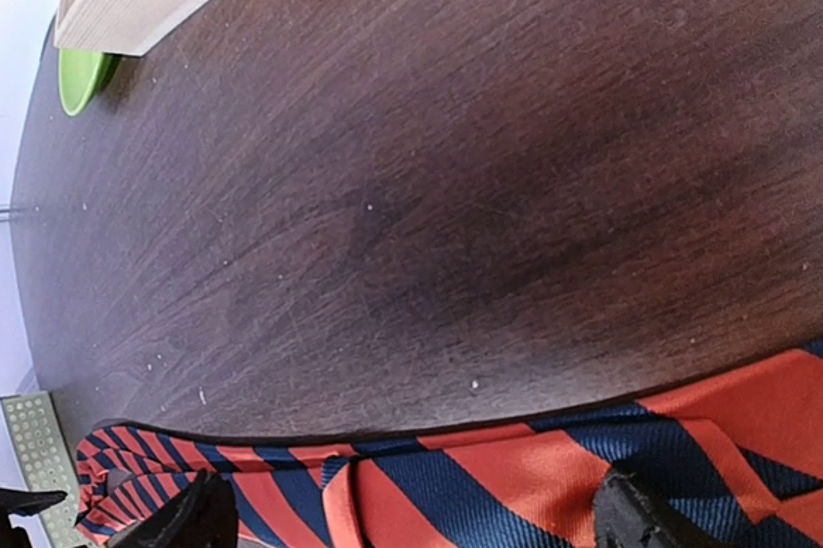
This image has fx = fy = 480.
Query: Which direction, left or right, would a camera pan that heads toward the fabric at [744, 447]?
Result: right
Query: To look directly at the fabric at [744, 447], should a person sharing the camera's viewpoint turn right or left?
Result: right
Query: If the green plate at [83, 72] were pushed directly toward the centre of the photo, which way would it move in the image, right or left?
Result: right
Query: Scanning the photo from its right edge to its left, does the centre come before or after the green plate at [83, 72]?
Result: before
